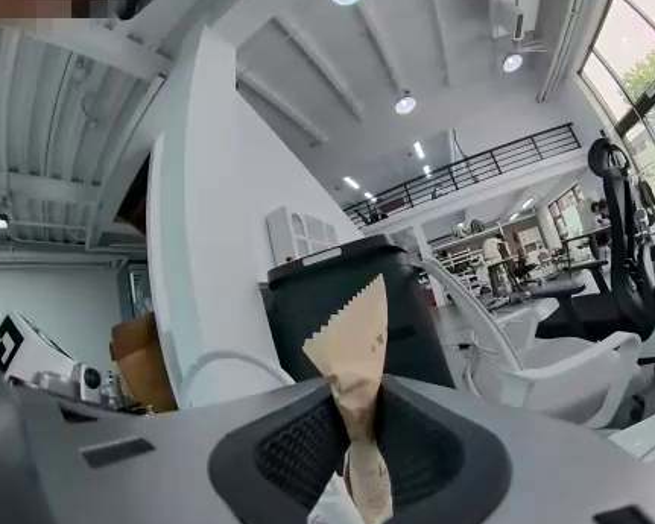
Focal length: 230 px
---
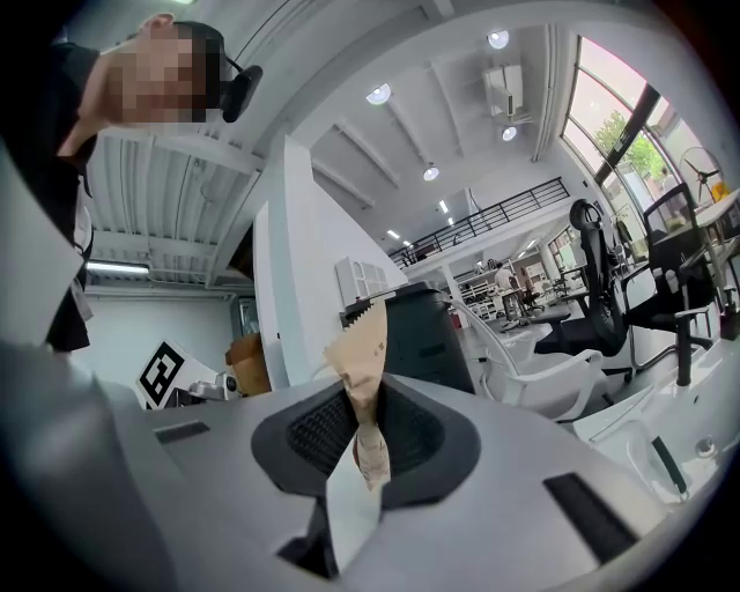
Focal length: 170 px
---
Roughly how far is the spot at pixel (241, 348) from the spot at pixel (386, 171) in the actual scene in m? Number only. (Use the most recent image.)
5.41

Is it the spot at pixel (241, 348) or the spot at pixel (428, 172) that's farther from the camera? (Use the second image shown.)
spot at pixel (428, 172)

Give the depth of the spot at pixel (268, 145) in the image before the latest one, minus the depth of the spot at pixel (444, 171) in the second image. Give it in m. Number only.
-1.68

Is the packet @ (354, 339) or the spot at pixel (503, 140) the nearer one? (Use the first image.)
packet @ (354, 339)

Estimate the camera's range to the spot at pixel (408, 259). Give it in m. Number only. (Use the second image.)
5.53

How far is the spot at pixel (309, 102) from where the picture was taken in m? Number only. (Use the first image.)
4.56

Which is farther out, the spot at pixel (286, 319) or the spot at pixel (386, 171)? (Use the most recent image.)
spot at pixel (386, 171)

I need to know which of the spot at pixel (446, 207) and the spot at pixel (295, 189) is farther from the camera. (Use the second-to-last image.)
spot at pixel (446, 207)

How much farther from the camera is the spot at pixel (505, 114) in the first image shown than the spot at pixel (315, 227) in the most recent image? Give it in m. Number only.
2.85

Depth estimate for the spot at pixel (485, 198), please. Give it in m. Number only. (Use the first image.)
4.04

